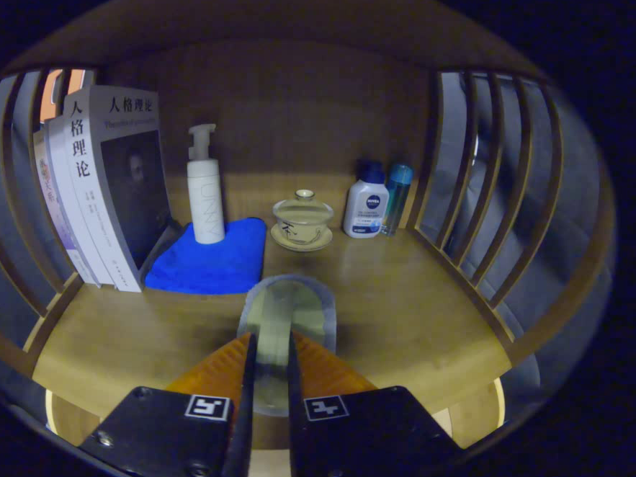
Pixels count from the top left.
does pixel [230, 189] exceed 20cm in distance from the camera
Yep.
Tell me how far into the scene pixel [374, 90] sits, measured from the camera. Give it in cm. Just the number.
25.6
Nearer to camera: pixel [148, 212], or pixel [109, 122]?
pixel [109, 122]
Depth of pixel [309, 123] from the viewer? Give it in cm. Just the number.
26.9
Out of pixel [101, 327] and pixel [457, 331], which one is the farther away?
pixel [457, 331]
how far is pixel [374, 90] from pixel [101, 327] in real life
Give it in cm. Just the number.
46.7
Between pixel [148, 212] and pixel [109, 122], what's the distance? Give it in cm. Just the number.
14.6
